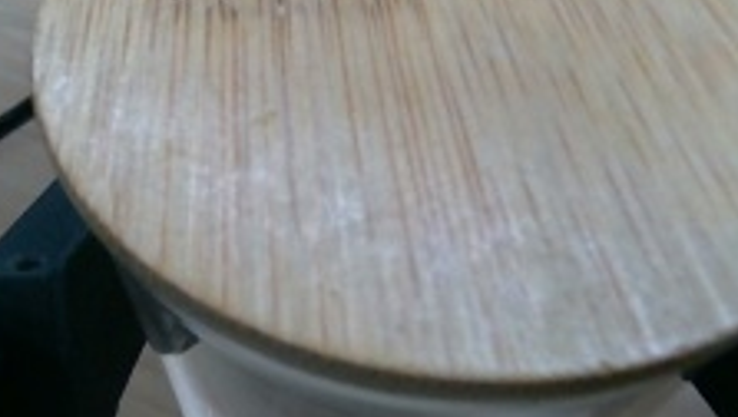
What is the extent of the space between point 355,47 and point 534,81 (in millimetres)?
17

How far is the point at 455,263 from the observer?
0.178ft

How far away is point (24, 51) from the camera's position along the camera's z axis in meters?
0.44

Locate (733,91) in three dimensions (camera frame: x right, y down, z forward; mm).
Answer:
(33, -11, 66)

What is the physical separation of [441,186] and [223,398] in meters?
0.03

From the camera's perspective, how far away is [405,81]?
6.4 centimetres

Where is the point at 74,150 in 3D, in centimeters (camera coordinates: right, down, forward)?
(-2.4, -0.5, 5.7)

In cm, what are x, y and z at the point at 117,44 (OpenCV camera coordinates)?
(-2.3, -1.5, 6.4)

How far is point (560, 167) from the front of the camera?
0.06 meters

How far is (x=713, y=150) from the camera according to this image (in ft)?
0.20

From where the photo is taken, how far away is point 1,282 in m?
0.07

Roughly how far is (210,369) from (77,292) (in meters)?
0.02

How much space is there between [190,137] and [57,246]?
0.03 meters

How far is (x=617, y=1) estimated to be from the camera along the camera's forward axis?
7.2cm

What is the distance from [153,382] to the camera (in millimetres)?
259

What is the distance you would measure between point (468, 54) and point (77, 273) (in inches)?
1.76

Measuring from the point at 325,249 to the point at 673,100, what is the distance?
35 mm

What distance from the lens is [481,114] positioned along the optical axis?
0.06 meters
